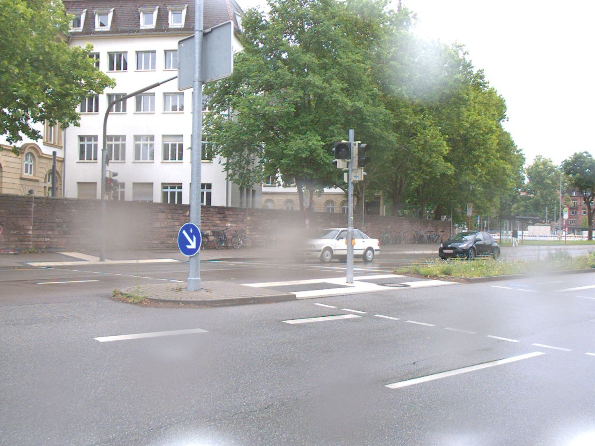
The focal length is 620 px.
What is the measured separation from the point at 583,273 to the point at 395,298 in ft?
33.8

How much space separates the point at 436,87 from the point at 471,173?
12995 mm

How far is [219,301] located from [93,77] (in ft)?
49.4

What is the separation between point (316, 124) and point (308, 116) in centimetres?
290

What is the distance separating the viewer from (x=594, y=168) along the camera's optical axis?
255 feet

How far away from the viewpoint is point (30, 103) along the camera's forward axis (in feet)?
66.1

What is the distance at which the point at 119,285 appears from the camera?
43.3 feet

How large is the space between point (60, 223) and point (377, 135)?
19.2 meters

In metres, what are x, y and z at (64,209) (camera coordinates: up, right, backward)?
(0.57, -10.10, -26.86)

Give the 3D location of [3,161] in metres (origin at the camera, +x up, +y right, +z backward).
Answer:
(3.94, -19.61, -41.22)

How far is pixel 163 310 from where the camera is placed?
9.66 metres

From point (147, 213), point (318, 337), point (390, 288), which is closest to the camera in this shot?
point (318, 337)

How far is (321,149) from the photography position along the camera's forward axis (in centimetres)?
3483

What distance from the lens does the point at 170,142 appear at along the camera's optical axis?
156ft

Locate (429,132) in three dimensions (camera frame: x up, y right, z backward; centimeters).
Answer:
(563, 869, -4107)

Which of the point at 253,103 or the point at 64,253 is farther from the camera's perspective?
the point at 253,103

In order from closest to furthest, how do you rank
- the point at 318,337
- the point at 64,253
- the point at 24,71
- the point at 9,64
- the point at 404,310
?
1. the point at 318,337
2. the point at 404,310
3. the point at 9,64
4. the point at 24,71
5. the point at 64,253

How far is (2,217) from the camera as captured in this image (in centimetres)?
2478

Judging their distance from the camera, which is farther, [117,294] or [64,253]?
[64,253]

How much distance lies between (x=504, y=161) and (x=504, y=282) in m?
49.1

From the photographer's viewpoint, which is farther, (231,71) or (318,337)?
(231,71)

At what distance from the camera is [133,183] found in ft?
156

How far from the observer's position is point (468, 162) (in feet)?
155
